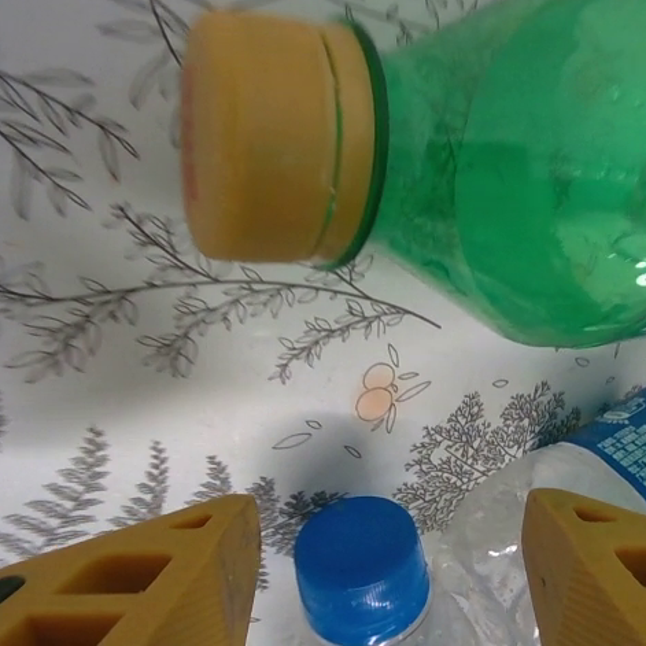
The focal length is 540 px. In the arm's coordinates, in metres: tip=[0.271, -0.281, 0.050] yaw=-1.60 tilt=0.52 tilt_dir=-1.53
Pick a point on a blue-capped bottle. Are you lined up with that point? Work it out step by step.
Blue-capped bottle: pixel (361, 576)
Spot straight below the gripper: (305, 408)
Gap right in the image: about 0.000 m
Gap up in the image: about -0.026 m
Image right, in the arm's axes = (cos(yaw), sin(yaw)) = (cos(-1.60), sin(-1.60)) = (-0.029, -1.000)
Image up, in the arm's axes = (-sin(yaw), cos(yaw)) = (1.000, -0.029)
Move = gap right * image right + gap up * image up = 0.000 * (-0.029, -1.000) + (-0.026) * (1.000, -0.029) = (-0.026, 0.001) m
Target = tip + move = (0.271, -0.281) + (-0.026, 0.001) = (0.245, -0.280) m
Distance to move = sqrt((-0.026)^2 + 0.001^2) = 0.026 m
Lined up (within 0.02 m)? 0.026 >= 0.02, so no
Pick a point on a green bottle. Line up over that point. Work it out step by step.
Green bottle: pixel (565, 168)
Spot straight below the gripper: (305, 408)
Gap right in the image: about 0.020 m
Gap up in the image: about 0.060 m
Image right, in the arm's axes = (cos(yaw), sin(yaw)) = (cos(-1.60), sin(-1.60)) = (-0.029, -1.000)
Image up, in the arm's axes = (-sin(yaw), cos(yaw)) = (1.000, -0.029)
Move = gap right * image right + gap up * image up = 0.020 * (-0.029, -1.000) + 0.060 * (1.000, -0.029) = (0.059, -0.022) m
Target = tip + move = (0.271, -0.281) + (0.059, -0.022) = (0.330, -0.303) m
Distance to move = sqrt(0.059^2 + (-0.022)^2) = 0.063 m
Already lined up (within 0.02 m)? 0.063 >= 0.02, so no
